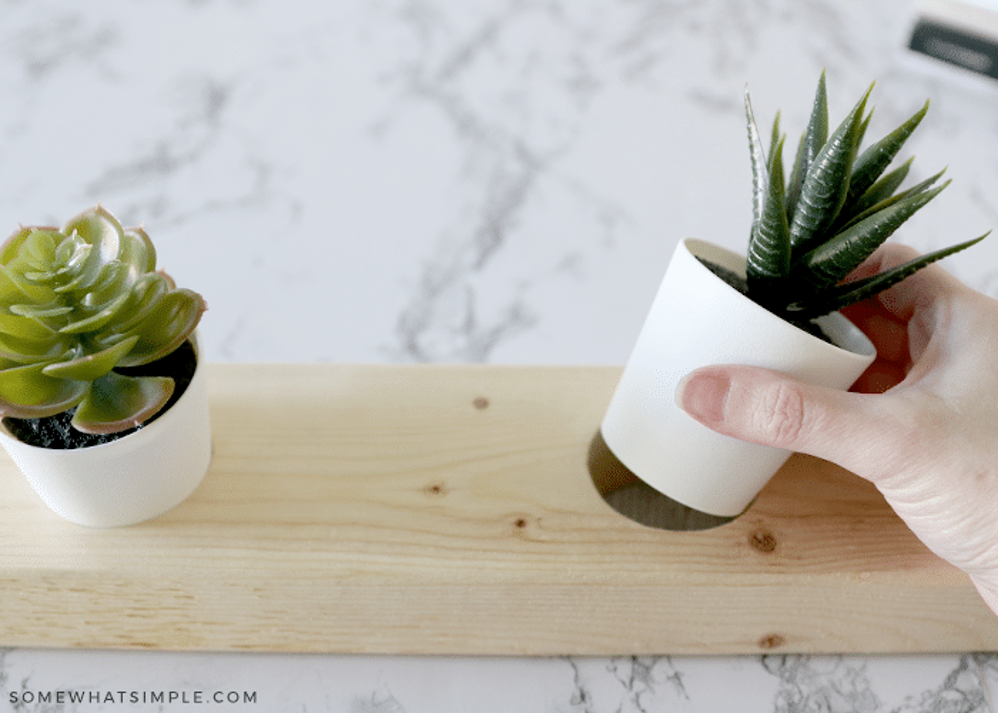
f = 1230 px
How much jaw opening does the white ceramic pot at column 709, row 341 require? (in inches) 2.2in
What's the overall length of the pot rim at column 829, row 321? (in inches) 2.4in
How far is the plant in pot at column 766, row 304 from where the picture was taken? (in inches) 12.7in
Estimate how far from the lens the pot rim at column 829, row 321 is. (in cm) 33.4cm
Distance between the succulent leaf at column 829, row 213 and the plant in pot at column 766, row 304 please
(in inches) 1.2in
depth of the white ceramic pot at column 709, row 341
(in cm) 31.8cm
